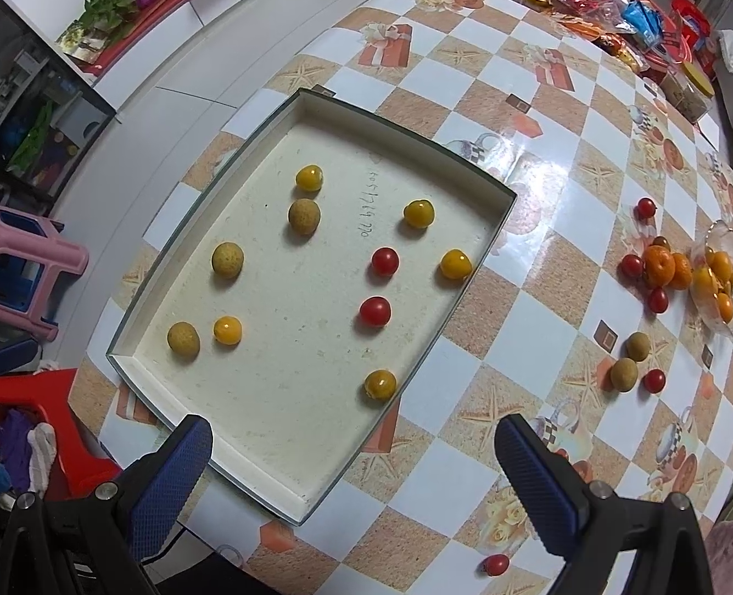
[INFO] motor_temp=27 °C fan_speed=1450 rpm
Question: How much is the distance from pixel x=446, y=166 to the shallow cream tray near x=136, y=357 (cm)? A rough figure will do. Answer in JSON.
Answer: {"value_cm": 31}

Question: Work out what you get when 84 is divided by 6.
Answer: 84 divided by 6 is 14.

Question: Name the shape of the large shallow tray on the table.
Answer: Rectangular.

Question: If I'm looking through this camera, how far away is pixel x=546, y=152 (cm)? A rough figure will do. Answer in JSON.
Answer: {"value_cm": 27}

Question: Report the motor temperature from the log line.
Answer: 27 °C

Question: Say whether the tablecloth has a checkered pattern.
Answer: Yes, it does.

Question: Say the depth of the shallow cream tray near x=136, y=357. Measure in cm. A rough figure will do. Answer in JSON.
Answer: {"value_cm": 25}

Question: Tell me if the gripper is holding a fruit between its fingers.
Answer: No, it isn't.

